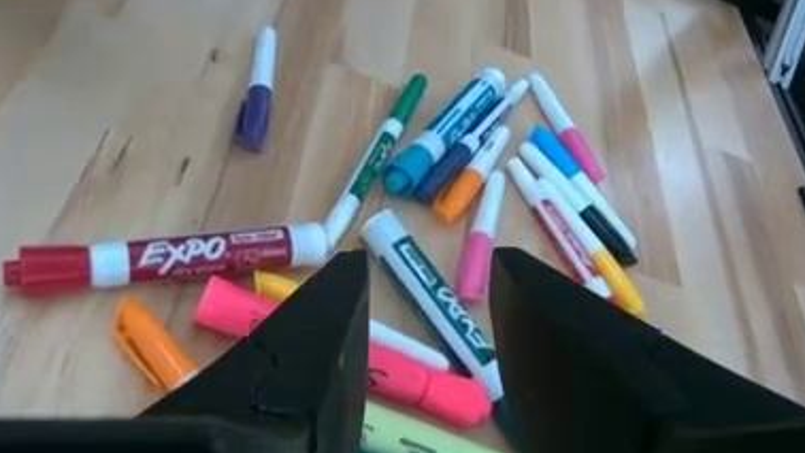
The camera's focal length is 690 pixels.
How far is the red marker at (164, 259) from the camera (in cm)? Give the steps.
Real size ≈ 12.2 cm
Edge pixels: (5, 273), (329, 246)
Apparent size = sqrt((329 - 5)^2 + (273 - 246)^2) = 325 px
Depth = focal length * real size / apparent size = 690 * 12.2 / 325 = 25.9 cm
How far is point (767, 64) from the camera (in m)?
0.596
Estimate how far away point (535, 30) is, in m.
0.493
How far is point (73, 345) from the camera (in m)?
0.244
